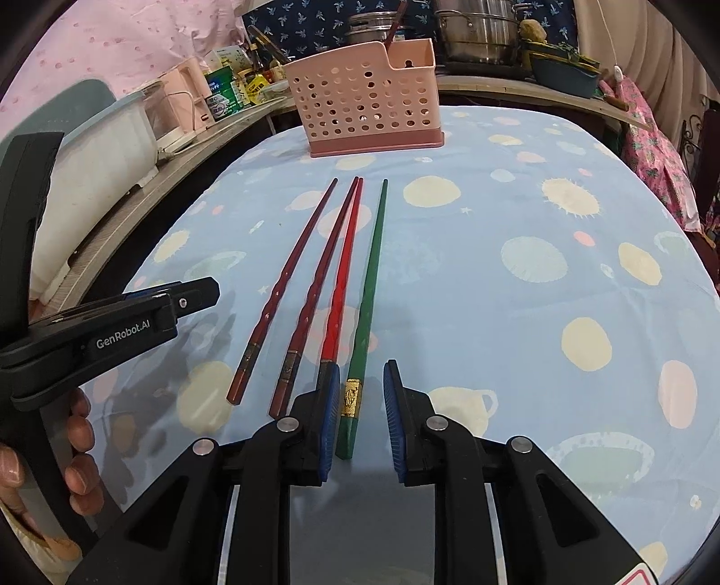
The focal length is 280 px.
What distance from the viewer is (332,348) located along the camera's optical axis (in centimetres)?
15.0

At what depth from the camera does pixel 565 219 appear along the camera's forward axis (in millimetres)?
176

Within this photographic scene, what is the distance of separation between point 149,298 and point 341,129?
0.315 meters

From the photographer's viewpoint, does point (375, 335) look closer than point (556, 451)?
No

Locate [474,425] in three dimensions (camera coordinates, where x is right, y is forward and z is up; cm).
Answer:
(5.1, 11.1, -5.6)

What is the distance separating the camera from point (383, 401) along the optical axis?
13.0 centimetres

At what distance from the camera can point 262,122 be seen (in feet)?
1.884

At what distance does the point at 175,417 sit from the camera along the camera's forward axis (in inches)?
5.67

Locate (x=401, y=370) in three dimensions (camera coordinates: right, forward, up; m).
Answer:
(0.020, 0.138, -0.034)

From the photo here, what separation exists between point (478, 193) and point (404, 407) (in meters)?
0.204

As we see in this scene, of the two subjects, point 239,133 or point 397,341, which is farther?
point 239,133

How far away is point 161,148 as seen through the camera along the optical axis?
0.415m

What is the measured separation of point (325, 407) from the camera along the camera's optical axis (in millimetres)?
89

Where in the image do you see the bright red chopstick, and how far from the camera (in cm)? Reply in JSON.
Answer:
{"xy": [344, 270], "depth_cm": 18.6}

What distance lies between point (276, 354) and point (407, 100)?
0.998 ft

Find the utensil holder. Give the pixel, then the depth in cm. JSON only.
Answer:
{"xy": [369, 104], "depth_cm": 27.0}

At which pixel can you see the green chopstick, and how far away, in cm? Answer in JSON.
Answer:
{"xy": [367, 306], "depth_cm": 16.4}

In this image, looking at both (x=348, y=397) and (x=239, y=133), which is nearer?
(x=348, y=397)

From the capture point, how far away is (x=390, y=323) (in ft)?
0.511
